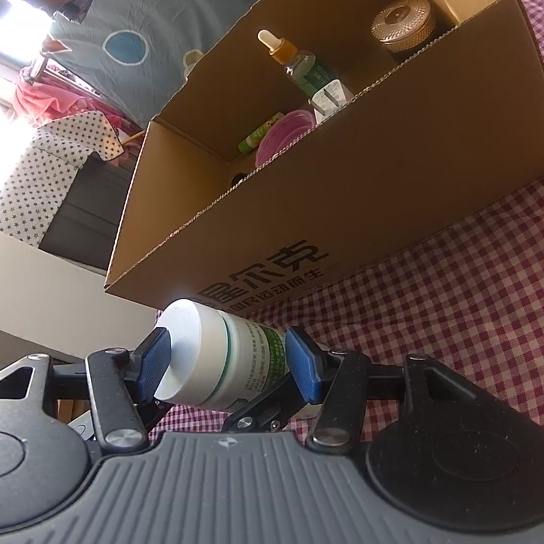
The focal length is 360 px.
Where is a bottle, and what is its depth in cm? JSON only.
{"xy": [222, 359], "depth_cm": 12.4}
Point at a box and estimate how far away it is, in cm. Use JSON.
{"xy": [398, 193], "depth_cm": 15.6}
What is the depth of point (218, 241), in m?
0.201
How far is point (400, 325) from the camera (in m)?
0.180
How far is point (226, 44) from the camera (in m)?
0.293
